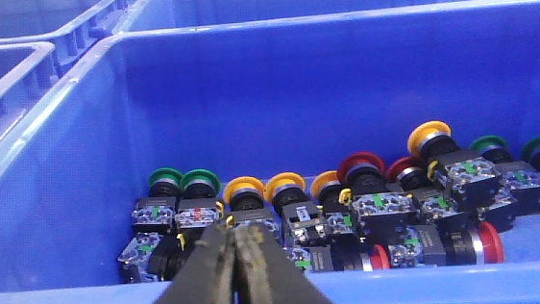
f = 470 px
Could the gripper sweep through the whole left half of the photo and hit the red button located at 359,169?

no

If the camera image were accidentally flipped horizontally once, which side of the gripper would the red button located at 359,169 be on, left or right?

left

